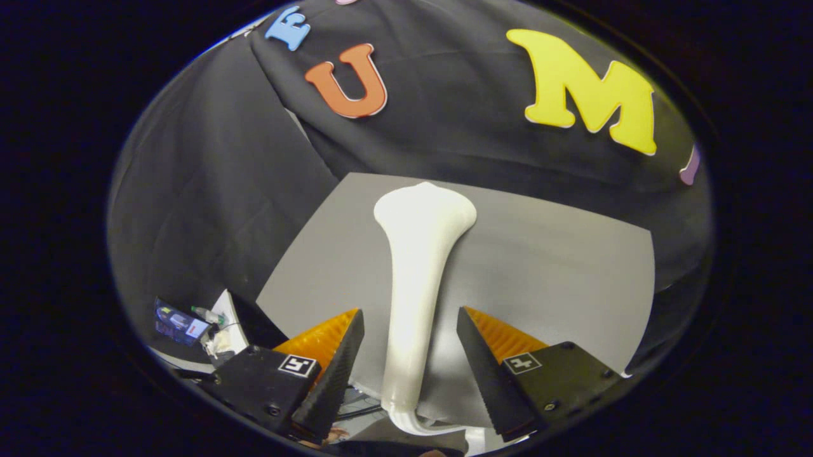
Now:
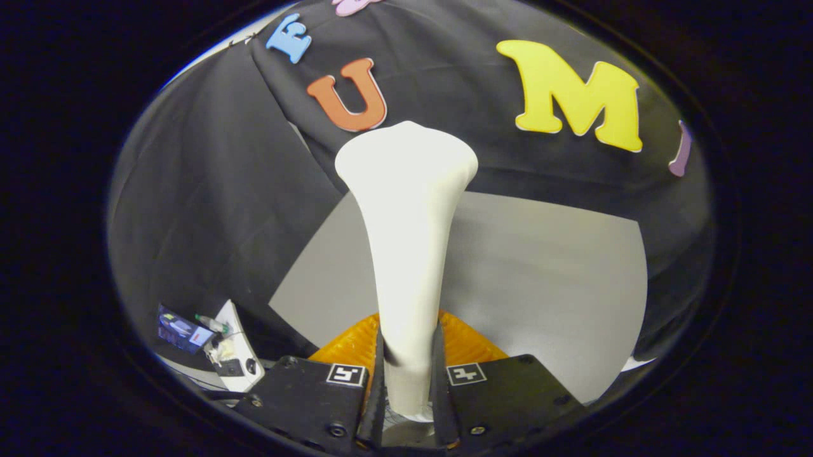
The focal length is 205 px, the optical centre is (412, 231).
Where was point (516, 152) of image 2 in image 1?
[524, 144]
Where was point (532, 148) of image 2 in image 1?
[541, 142]
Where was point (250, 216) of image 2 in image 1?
[245, 204]
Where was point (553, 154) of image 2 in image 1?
[563, 150]
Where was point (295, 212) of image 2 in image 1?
[291, 200]
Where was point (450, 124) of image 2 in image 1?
[454, 112]
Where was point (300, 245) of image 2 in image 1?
[296, 234]
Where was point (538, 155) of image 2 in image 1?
[546, 149]
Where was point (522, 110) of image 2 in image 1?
[532, 101]
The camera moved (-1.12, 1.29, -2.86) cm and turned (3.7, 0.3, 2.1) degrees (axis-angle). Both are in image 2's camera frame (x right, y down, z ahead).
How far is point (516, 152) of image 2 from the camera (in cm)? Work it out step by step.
Same point in image 1: (524, 144)
Lens distortion: too large to triangulate
Estimated depth ≈ 44.0 cm
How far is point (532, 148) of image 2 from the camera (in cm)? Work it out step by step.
Same point in image 1: (541, 142)
Lens distortion: too large to triangulate
Estimated depth ≈ 40.7 cm
